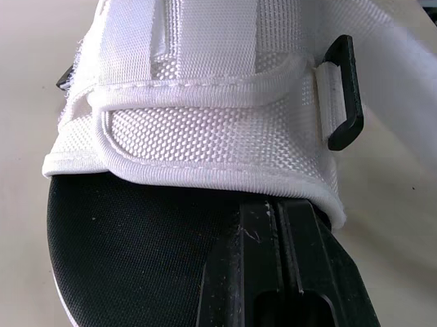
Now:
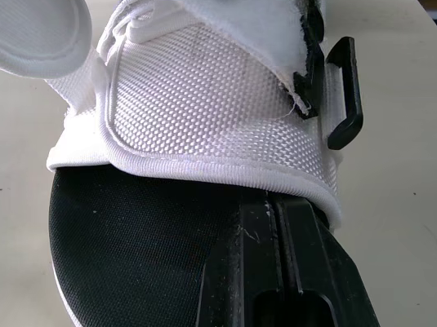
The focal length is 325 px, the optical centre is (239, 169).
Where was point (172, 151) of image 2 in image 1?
[173, 158]
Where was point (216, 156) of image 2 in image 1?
[217, 162]
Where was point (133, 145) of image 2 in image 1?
[133, 152]
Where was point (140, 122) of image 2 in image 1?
[139, 129]
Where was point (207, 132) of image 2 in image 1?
[207, 137]
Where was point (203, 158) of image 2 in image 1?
[205, 164]
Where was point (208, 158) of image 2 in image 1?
[210, 164]
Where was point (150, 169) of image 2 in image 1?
[151, 176]
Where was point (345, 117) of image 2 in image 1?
[345, 119]
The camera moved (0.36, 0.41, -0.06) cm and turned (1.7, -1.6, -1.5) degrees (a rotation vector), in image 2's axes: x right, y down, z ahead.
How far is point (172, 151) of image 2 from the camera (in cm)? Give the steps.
Same point in image 1: (173, 158)
Lens distortion: small
Without the rotation = (173, 158) rotated by (-1.7, 1.6, 1.5) degrees = (183, 166)
Parallax in y = 166 - 151 = 15 px
Pixels from centre = 166 - 169 = -3 px
Depth = (focal length * move down - pixels from centre * move ahead) / parallax = (325 * 0.41 - (-3) * (-0.06)) / 15 = (133.25 - 0.18) / 15 = 133.07 / 15 = 8.9 cm
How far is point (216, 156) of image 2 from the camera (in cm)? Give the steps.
Same point in image 1: (217, 162)
Lens distortion: small
Without the rotation = (217, 162) rotated by (-1.7, 1.6, 1.5) degrees = (226, 171)
Parallax in y = 171 - 156 = 15 px
Pixels from centre = 171 - 169 = 2 px
Depth = (focal length * move down - pixels from centre * move ahead) / parallax = (325 * 0.41 - 2 * (-0.06)) / 15 = (133.25 - (-0.12)) / 15 = 133.37 / 15 = 8.9 cm
